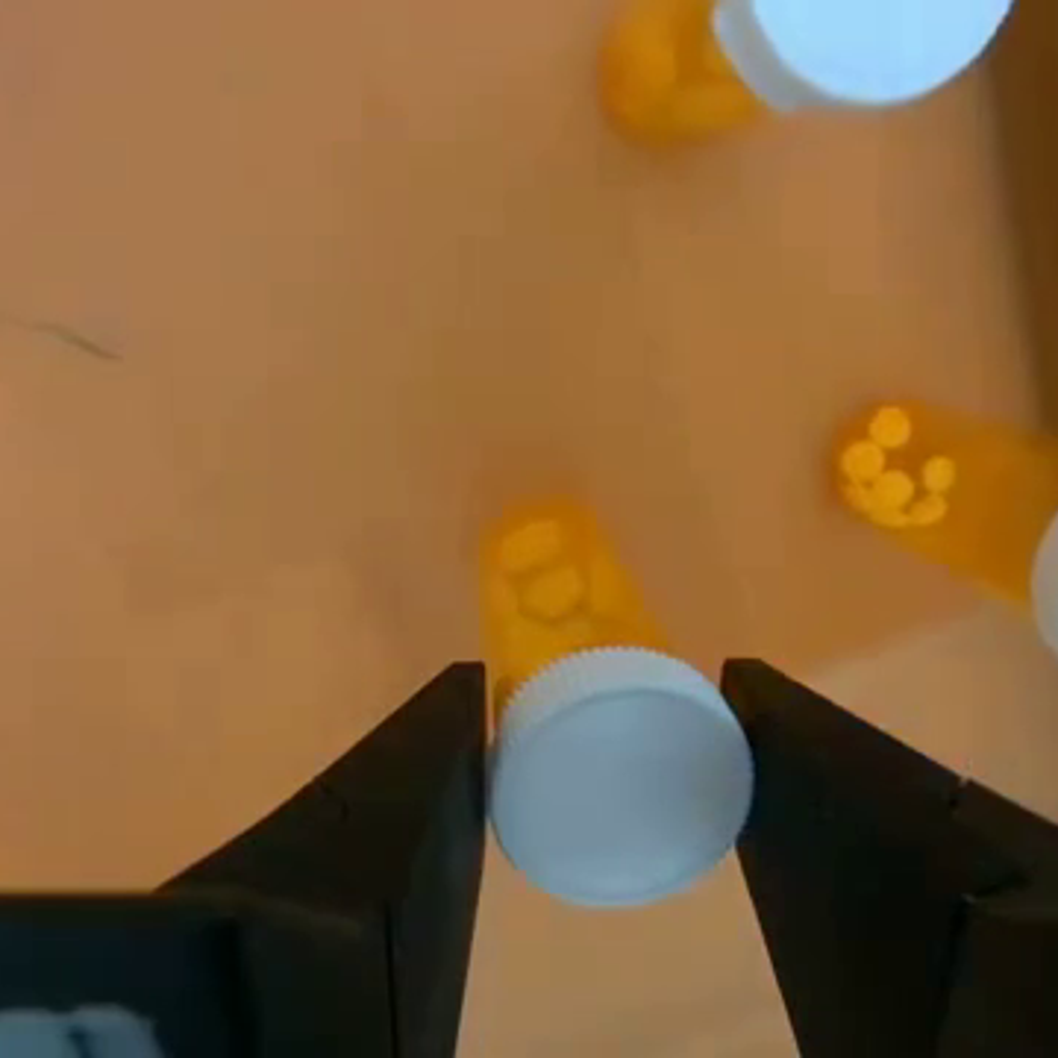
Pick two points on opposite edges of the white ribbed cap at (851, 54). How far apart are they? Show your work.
Physical size ≈ 2.2 cm
Endpoints: (727, 54), (980, 54)
Size in pixels = 980 − 727 = 253 px
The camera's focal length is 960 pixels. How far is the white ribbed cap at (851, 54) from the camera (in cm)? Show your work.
Depth = focal length × physical size ÷ size in pixels = 960 × 2.2 ÷ 253 = 8.3 cm
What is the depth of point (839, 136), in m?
0.143
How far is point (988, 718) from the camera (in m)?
0.176
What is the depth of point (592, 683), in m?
0.091
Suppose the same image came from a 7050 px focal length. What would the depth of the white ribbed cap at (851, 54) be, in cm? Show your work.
Depth = focal length × physical size ÷ size in pixels = 7050 × 2.2 ÷ 253 = 61.3 cm
